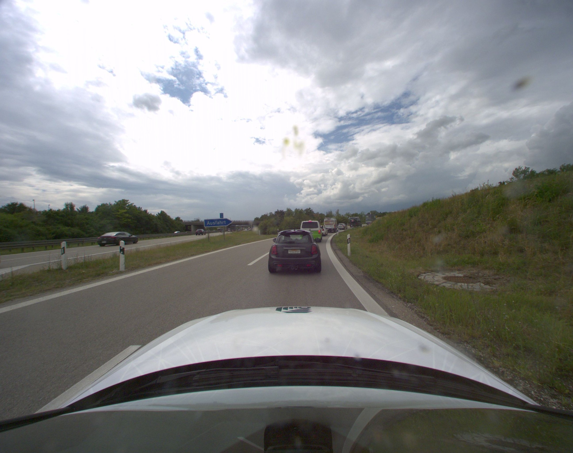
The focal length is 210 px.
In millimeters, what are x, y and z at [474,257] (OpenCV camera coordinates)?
(6011, 1051, 6992)

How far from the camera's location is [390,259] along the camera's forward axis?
30.0 ft

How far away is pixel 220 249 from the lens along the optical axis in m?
14.4

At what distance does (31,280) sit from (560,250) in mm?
14460

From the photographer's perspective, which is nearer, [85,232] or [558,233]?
[558,233]

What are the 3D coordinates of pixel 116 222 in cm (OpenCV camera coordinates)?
(-5019, -79, 6190)

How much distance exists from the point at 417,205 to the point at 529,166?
153ft

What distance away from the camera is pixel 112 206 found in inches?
2670

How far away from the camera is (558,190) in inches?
291

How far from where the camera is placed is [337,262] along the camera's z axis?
29.0 feet

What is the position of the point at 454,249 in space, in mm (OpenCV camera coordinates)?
(6376, 930, 8326)

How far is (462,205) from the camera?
1175cm

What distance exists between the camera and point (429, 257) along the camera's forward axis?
346 inches

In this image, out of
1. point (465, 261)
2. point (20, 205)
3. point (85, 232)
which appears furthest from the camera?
point (20, 205)

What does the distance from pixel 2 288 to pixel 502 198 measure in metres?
17.3

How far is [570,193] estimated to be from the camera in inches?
275

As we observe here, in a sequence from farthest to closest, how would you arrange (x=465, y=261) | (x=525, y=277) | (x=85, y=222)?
(x=85, y=222) → (x=465, y=261) → (x=525, y=277)

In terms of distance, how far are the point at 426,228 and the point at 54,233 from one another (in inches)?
2445

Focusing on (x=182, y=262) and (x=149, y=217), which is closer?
(x=182, y=262)

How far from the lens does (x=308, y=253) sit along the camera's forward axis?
264 inches

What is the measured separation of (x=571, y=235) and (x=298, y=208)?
6792 cm

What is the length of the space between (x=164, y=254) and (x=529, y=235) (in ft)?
53.2

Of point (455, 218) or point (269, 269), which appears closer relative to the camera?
point (269, 269)
